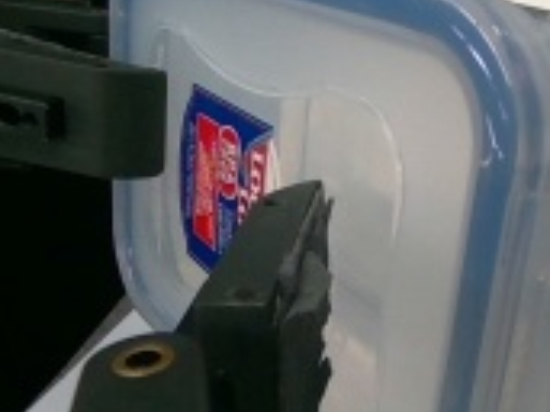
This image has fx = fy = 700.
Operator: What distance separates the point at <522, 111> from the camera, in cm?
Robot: I'd estimate 7.4 centimeters.
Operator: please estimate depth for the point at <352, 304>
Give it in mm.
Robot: About 98 millimeters.
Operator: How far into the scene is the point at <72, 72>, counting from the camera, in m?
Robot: About 0.147 meters from the camera.
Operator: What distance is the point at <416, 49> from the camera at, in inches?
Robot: 3.4 inches.
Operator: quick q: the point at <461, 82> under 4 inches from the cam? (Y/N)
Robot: Y
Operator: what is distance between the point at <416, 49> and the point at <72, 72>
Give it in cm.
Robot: Just about 8.3 centimeters.
